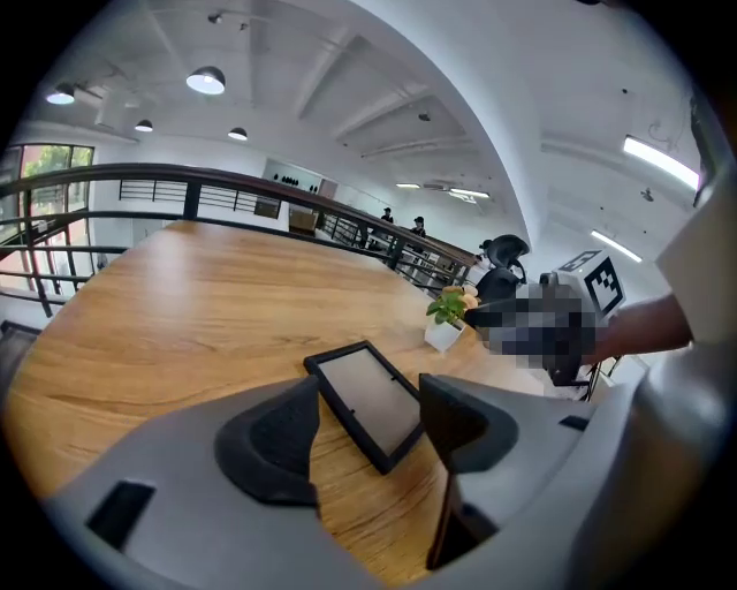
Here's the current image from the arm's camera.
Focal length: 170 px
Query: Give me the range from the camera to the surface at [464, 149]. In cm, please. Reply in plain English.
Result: The camera is separated from the surface at [464, 149] by 291.0 centimetres.
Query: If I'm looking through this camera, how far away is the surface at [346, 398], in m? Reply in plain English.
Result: The surface at [346, 398] has a depth from the camera of 0.175 metres.
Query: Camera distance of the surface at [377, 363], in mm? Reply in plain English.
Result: The camera sees the surface at [377, 363] at a depth of 243 millimetres.
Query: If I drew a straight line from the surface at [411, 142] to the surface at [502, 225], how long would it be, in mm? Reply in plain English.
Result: As the crow flies, the surface at [411, 142] to the surface at [502, 225] is 3337 millimetres.
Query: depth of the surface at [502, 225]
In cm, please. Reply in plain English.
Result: In camera coordinates, the surface at [502, 225] has a depth of 402.1 centimetres.
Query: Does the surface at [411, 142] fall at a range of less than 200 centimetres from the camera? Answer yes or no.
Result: no
